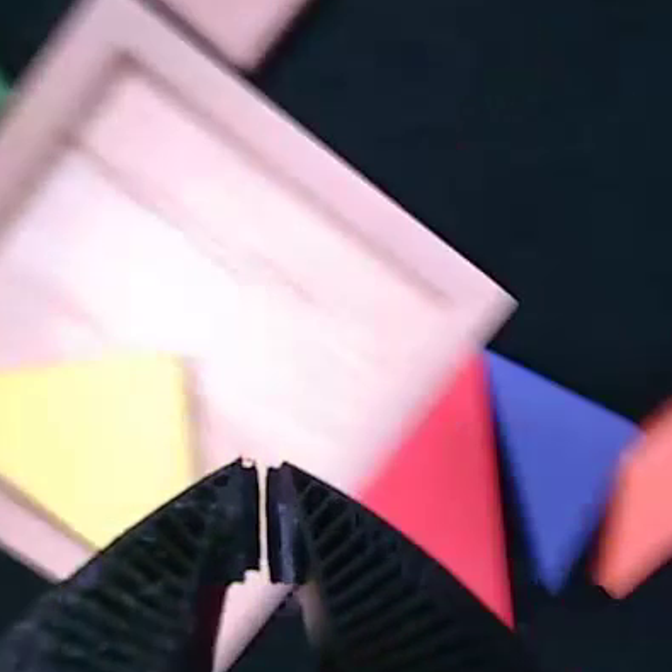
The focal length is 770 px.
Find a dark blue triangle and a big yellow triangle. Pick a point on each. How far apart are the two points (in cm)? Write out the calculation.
Dark blue triangle: at (550, 463), depth ~ 20.2 cm
Big yellow triangle: at (65, 434), depth ~ 19.3 cm
Gap in the image plane ~ 12.4 cm
Depth gap = 20.2 - 19.3 = 0.9 cm
Straight-line distance = sqrt(gap in the image plane**2 + depth gap**2) = sqrt(12.4**2 + 0.9**2) = 12.4 cm
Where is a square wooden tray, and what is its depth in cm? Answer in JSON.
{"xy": [456, 293], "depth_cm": 19.7}
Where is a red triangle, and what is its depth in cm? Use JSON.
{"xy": [449, 480], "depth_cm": 20.2}
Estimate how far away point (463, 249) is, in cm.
19.6
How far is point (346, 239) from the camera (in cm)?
19.2
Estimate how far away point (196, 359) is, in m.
0.194
